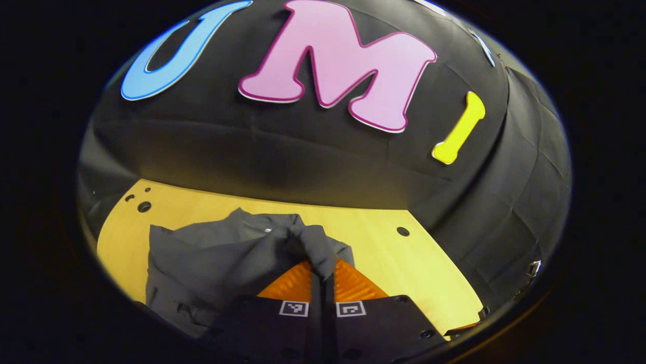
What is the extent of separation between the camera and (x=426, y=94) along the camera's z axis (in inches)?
10.74

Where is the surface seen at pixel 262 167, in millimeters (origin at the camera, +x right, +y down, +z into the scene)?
(-141, -38, 368)

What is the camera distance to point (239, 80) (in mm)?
213

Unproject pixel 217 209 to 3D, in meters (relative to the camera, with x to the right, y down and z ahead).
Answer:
(-0.294, 0.084, 0.387)

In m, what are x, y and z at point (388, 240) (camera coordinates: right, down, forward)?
(0.200, 0.201, 0.448)

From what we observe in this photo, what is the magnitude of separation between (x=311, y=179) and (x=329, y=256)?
12.14 inches

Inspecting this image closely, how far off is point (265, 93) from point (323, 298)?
323 mm

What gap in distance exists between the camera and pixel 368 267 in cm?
34.3

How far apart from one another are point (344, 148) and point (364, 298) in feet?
1.088

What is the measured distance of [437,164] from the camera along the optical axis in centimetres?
43.2

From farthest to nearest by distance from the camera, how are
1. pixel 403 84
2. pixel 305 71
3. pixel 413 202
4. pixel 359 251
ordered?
pixel 413 202 > pixel 359 251 > pixel 403 84 > pixel 305 71

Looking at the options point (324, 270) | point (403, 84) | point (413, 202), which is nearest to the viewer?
point (324, 270)

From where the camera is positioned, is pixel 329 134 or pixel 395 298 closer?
pixel 395 298

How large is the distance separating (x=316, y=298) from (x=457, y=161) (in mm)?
611

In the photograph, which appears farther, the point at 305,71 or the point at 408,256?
the point at 408,256

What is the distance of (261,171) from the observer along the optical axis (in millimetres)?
375

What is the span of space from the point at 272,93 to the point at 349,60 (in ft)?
0.507

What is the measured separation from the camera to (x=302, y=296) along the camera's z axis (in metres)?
0.073

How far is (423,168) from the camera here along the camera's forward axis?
17.26 inches

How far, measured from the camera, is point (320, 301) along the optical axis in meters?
0.069

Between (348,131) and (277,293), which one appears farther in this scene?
(348,131)

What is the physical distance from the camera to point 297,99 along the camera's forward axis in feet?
0.864

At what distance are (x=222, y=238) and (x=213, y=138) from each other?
0.821 feet
